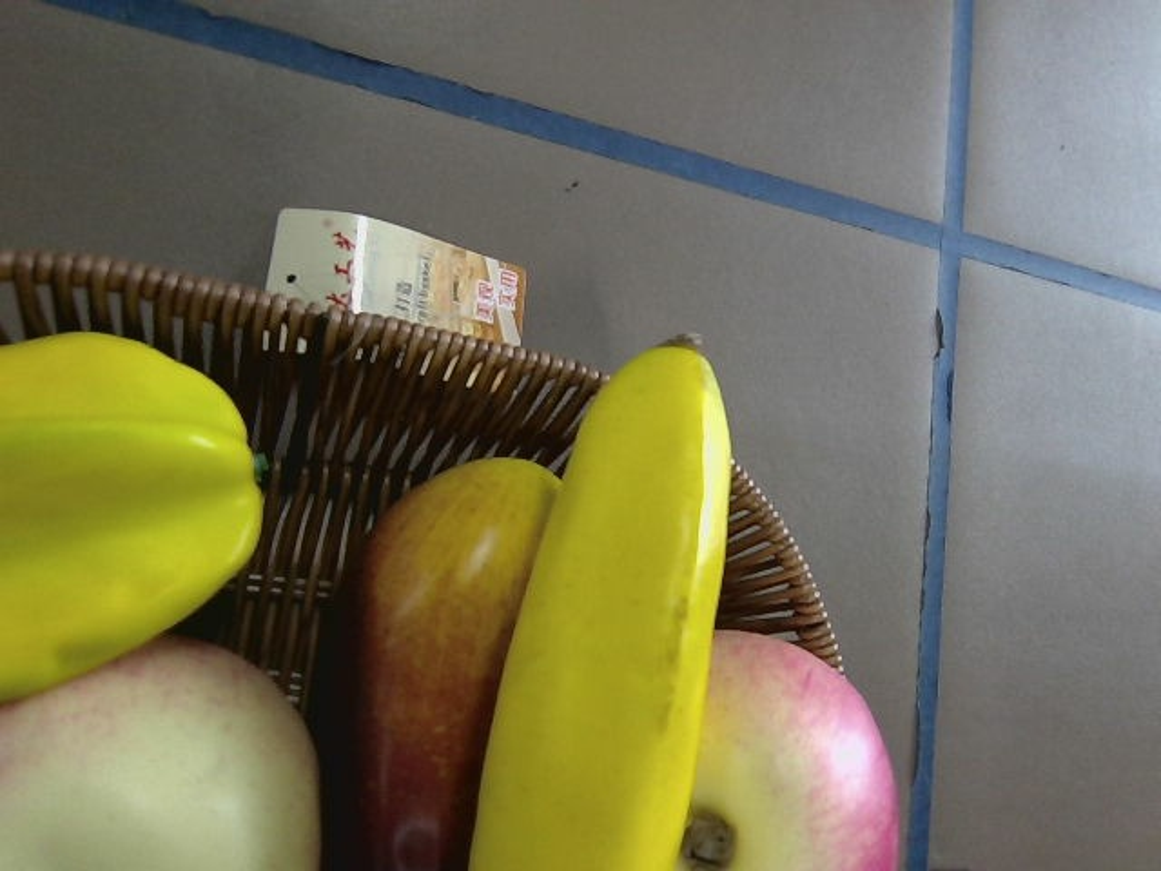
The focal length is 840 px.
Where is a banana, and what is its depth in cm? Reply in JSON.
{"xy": [590, 761], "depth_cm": 15.0}
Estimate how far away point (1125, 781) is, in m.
0.351
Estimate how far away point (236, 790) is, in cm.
15.0
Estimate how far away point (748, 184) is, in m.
0.291
